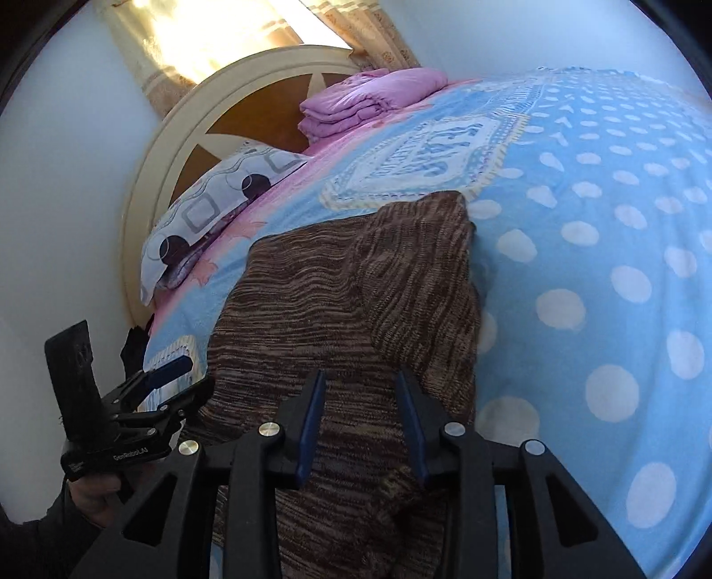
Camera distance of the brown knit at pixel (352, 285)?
16.0 centimetres
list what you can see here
A bed with a curved headboard, blue dotted bedding, a patterned pillow, folded pink-purple bedding, a brown knit item, curtains and black gripper parts.
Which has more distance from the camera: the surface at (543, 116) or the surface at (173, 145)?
the surface at (173, 145)
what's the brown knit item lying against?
the blue polka-dot bedding
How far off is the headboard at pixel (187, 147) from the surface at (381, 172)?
81.6 centimetres
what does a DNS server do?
turns domain names into IP addresses
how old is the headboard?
can't tell from a photo
